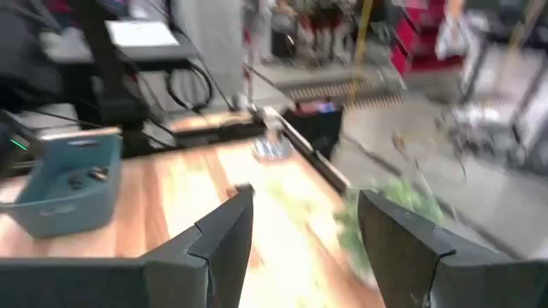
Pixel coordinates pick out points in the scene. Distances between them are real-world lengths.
Query: I'm wondering how far point <407, 68> is from point <276, 91>.
Result: 1.81 m
Query: What is the direct line distance between point <412, 139> and point <449, 111>?
Result: 0.75 m
Query: how far is point <500, 89> from point <399, 242> in real life
Result: 4.40 m
Query: Compute the depth of point <412, 139> in camera coordinates.
Result: 2.72 m
Query: Please report the distance between the lens and point <407, 68>.
Result: 3.73 m
Query: Along the optical axis, what's the offset from point <399, 242> to point <449, 111>?
Result: 2.98 m
Query: Find the distance between point <500, 89> and the camera.
Result: 3.41 m
Query: Range to point <448, 97>?
Result: 3.76 m
